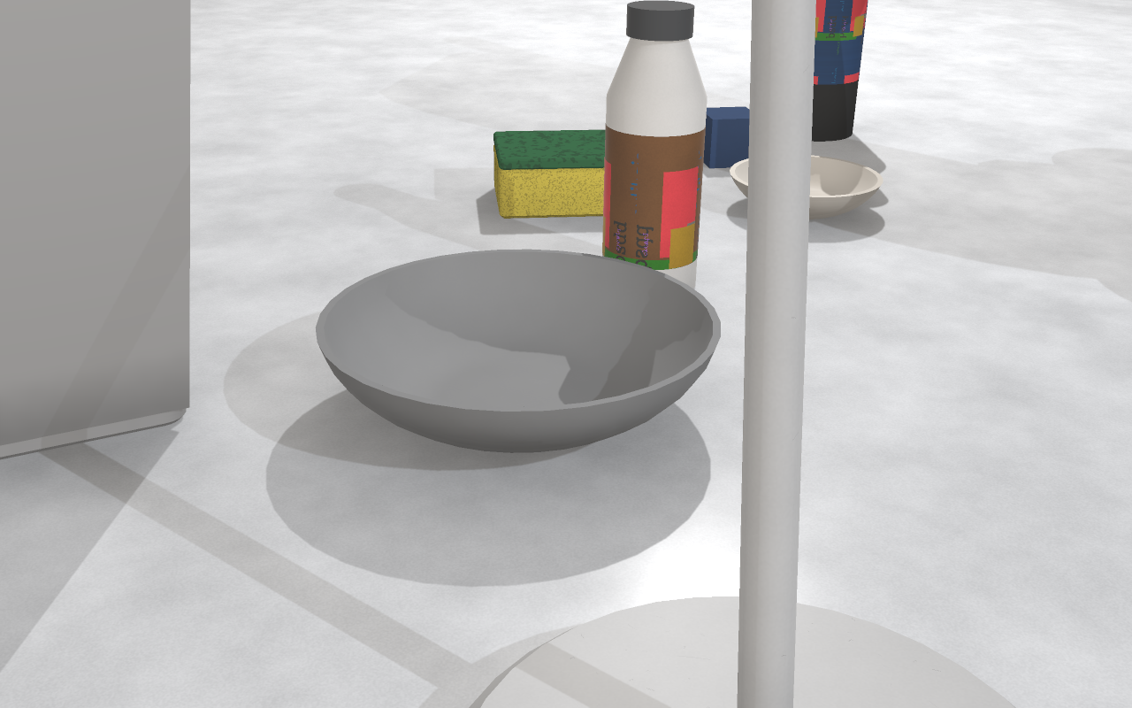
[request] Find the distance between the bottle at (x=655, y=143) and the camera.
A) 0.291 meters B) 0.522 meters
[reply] B)
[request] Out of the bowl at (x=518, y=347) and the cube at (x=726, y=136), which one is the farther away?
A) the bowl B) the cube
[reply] B)
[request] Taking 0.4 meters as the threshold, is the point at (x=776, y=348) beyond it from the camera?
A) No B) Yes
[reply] A)
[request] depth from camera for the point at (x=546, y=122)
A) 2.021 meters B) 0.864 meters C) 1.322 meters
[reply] B)
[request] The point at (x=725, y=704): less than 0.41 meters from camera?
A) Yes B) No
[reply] A)
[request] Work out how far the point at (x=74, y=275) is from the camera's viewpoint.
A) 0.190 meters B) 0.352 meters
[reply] B)
